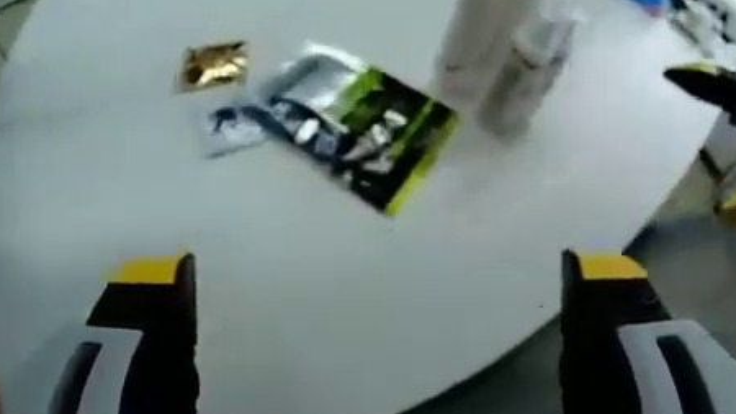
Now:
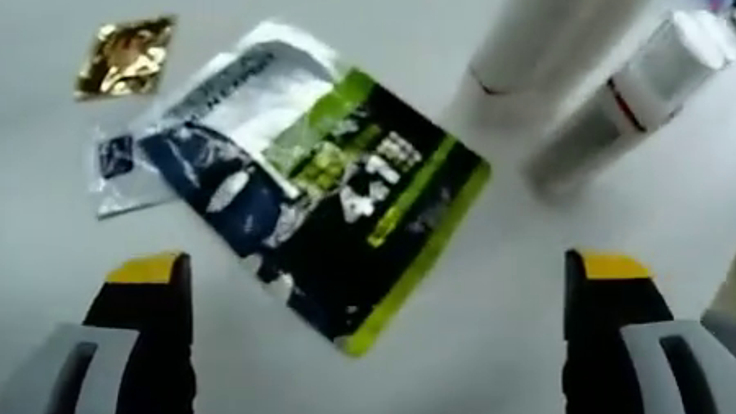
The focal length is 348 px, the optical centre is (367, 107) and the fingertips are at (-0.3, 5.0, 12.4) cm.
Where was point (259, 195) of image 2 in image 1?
[326, 132]
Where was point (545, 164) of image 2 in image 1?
[490, 105]
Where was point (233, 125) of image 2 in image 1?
[303, 97]
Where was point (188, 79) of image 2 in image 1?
[268, 75]
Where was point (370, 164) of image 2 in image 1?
[386, 114]
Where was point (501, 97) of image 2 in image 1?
[458, 72]
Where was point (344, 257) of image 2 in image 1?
[376, 164]
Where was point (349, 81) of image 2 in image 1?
[369, 73]
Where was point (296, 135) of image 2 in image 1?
[340, 102]
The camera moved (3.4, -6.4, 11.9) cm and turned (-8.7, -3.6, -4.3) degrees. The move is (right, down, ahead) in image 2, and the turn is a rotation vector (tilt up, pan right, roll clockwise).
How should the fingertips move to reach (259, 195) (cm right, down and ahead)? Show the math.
Same point in image 1: (326, 132)
Lens distortion: small
Corrected for the turn = (326, 132) rotated by (8.7, 3.6, 4.3) degrees = (348, 77)
Shift in y = 77 - 195 = -118 px
Pixels from centre = 77 - 107 = -30 px
Depth = (focal length × move down - pixels from centre × move ahead) / shift = (348 × (-6.4) - (-30) × 11.9) / (-118) = (-2227.2 - (-357)) / (-118) = -1870.2 / (-118) = 15.8 cm
Right of the camera ≈ -5.2 cm
Down from the camera ≈ 4.2 cm
From the fingertips = (right, down, depth) - fingertips = (-5.2, 4.2, 15.8) - (-0.3, 5.0, 12.4) = (-4.9, -0.8, 3.4) cm
Is that point where the fingertips would close? no
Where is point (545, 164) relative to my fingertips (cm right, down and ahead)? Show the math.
Same point in image 1: (490, 105)
Lens distortion: large, but it mostly cancels out here
Corrected for the turn = (490, 105) rotated by (8.7, 3.6, 4.3) degrees = (518, 61)
Shift in y = 61 - 164 = -103 px
Pixels from centre = 61 - 107 = -46 px
Depth = (focal length × move down - pixels from centre × move ahead) / shift = (348 × (-6.4) - (-46) × 11.9) / (-103) = (-2227.2 - (-547.4)) / (-103) = -1679.8 / (-103) = 16.3 cm
Right of the camera ≈ 9.3 cm
Down from the camera ≈ 2.9 cm
From the fingertips = (right, down, depth) - fingertips = (9.3, 2.9, 16.3) - (-0.3, 5.0, 12.4) = (9.6, -2.1, 3.9) cm
Is that point where the fingertips would close? no
